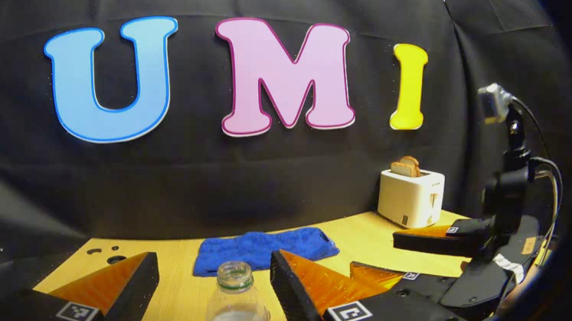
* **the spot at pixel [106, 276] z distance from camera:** 9cm
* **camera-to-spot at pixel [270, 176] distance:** 60cm
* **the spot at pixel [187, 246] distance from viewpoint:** 58cm
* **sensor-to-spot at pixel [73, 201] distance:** 44cm
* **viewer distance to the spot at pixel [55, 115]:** 36cm
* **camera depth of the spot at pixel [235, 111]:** 51cm
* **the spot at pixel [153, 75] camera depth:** 43cm
